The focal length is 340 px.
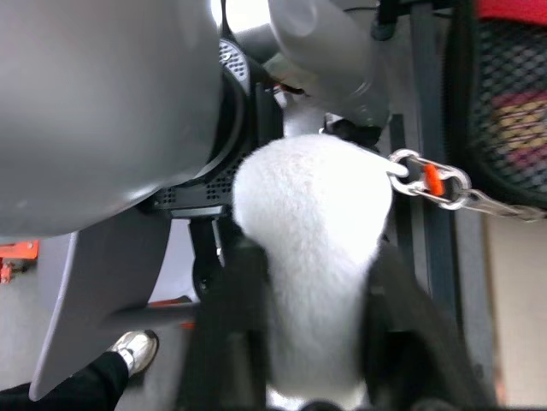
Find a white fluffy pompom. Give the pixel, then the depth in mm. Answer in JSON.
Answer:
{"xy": [312, 248], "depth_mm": 71}

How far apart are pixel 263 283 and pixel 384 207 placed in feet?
0.109

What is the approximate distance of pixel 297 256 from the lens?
0.072 meters

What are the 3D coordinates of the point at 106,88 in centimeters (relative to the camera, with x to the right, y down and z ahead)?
(-4.4, -3.2, 9.0)

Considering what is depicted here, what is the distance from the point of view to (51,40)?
0.258 feet

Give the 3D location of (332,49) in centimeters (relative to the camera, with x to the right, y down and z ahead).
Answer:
(5.7, -14.1, 30.3)

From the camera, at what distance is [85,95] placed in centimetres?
8.6

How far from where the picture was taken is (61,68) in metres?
0.080

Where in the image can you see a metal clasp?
(427, 180)

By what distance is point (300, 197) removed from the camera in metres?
0.072

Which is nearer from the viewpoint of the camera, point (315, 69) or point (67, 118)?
point (67, 118)

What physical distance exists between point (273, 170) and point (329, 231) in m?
0.019

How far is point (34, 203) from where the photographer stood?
9.6 cm

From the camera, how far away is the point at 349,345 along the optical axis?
72mm

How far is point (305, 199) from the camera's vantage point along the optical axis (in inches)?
2.83

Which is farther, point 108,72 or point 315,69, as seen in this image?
point 315,69

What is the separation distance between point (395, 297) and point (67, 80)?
0.295 ft

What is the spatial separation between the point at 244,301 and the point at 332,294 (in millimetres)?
19
